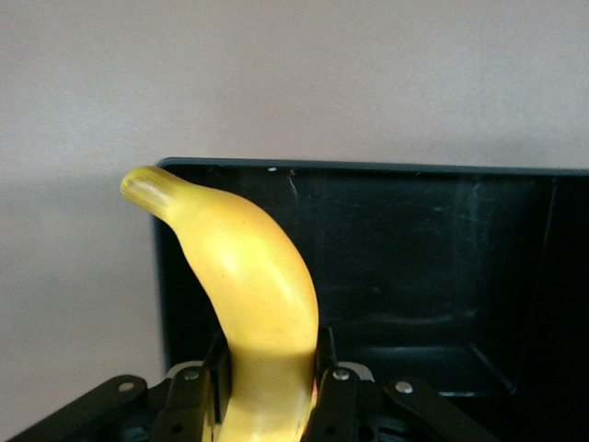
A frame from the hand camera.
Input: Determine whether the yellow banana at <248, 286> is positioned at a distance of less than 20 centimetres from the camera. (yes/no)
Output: yes
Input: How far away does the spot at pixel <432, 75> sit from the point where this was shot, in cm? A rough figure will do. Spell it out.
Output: twenty-nine centimetres
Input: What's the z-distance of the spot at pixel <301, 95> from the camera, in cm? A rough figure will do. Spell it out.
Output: twenty-nine centimetres
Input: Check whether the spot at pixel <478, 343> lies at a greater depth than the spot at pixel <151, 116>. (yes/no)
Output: yes
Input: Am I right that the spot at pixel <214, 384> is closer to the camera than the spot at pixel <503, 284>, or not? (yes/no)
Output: yes
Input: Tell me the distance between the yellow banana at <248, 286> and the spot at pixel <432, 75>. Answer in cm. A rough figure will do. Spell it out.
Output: twenty-five centimetres
